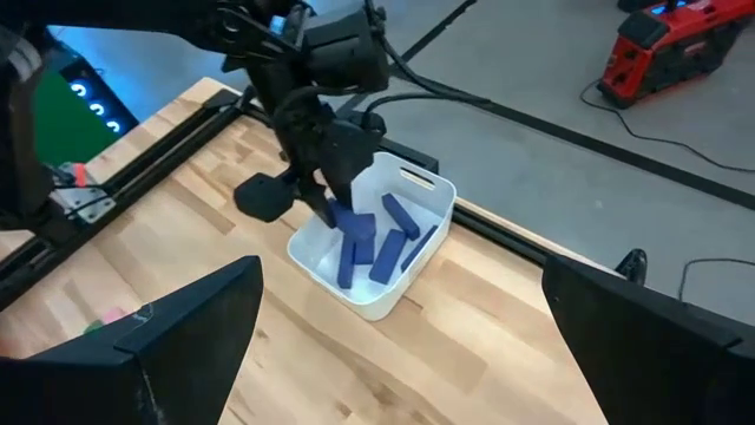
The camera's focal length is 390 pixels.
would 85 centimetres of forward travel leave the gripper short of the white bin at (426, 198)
no
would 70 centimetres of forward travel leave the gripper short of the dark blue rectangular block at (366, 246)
no
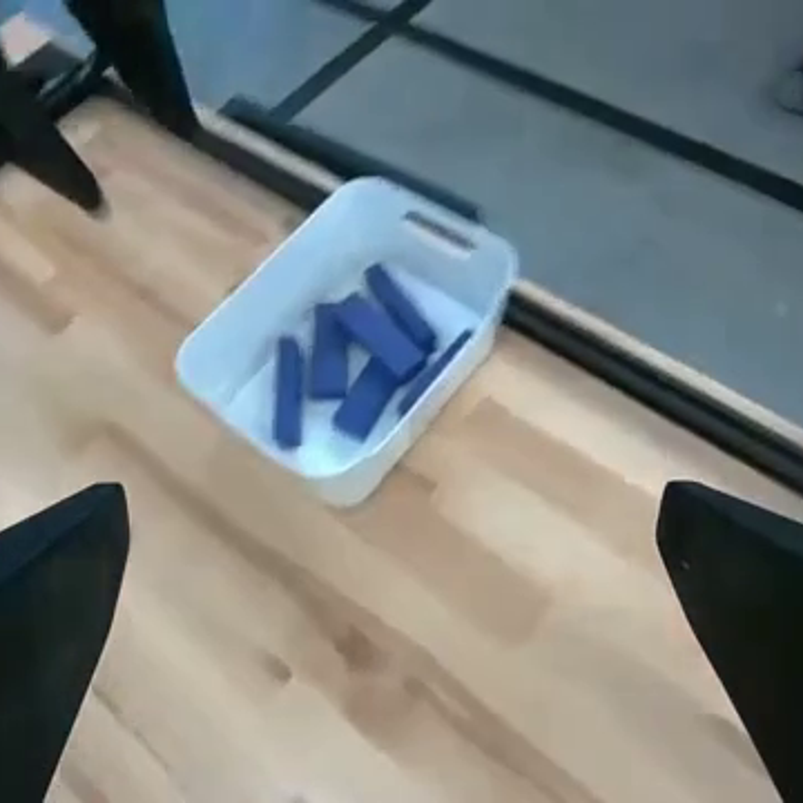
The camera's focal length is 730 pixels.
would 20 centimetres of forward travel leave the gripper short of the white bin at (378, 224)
yes
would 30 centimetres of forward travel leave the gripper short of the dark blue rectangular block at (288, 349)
yes
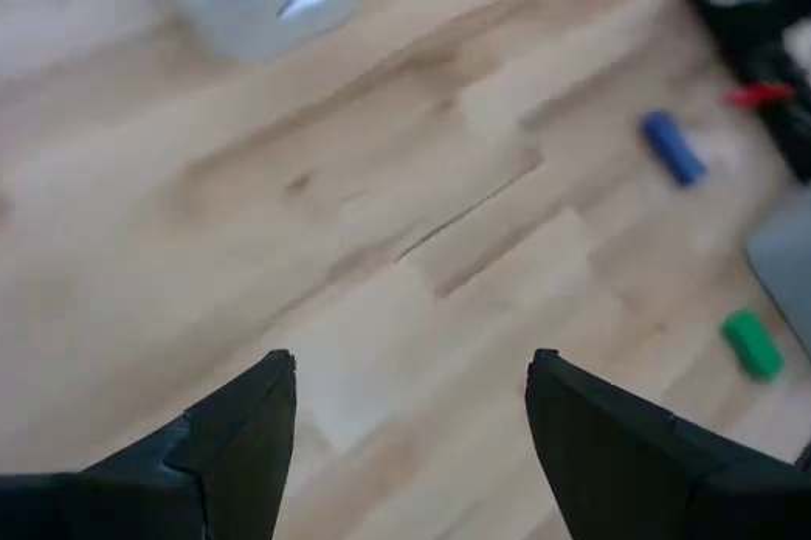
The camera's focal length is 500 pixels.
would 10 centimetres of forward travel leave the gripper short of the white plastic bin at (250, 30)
yes
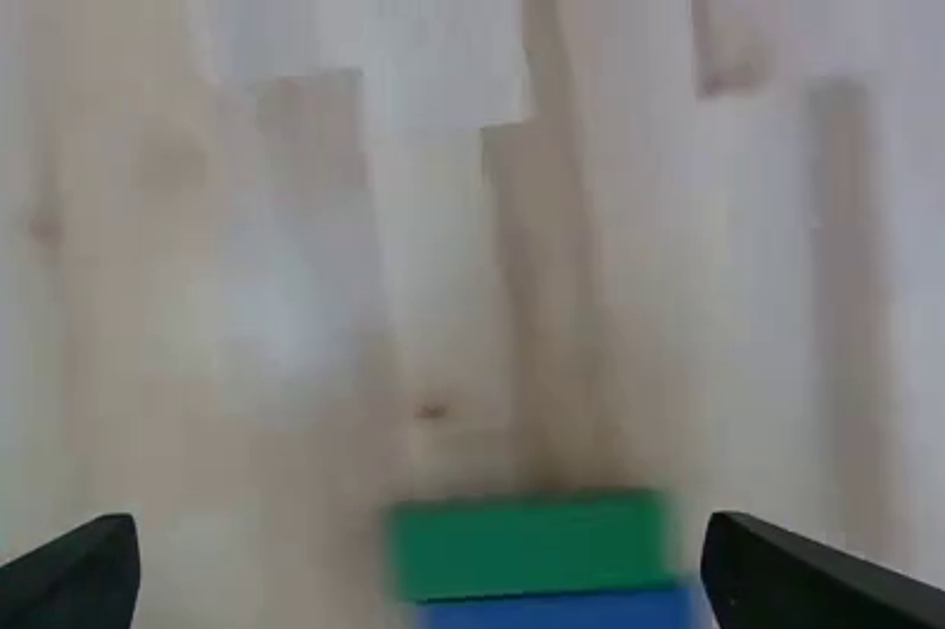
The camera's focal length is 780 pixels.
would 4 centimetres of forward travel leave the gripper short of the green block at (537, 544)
yes
